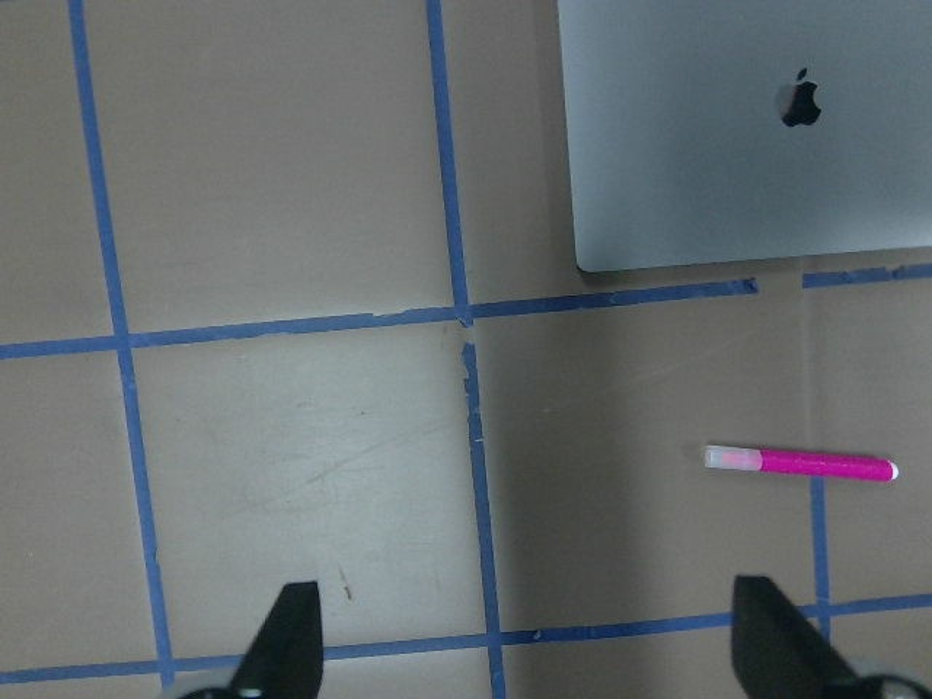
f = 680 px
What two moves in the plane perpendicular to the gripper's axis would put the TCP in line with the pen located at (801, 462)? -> Right by 8.6 inches, down by 2.2 inches.
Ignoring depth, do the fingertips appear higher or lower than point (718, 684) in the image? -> Higher.
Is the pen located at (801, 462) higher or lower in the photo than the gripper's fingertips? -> Higher.
